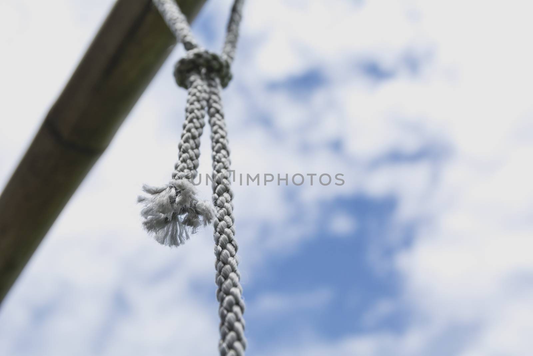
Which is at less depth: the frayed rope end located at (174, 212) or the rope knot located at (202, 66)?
Closer: the frayed rope end

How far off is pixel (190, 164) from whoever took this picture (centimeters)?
Maybe 38.8 cm.

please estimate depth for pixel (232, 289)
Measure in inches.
It's about 13.4 in away.

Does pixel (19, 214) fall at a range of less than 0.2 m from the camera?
no

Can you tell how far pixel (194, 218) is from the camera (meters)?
I'd say 0.369 m.

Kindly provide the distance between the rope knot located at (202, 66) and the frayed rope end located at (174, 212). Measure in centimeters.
Around 12.2 cm.

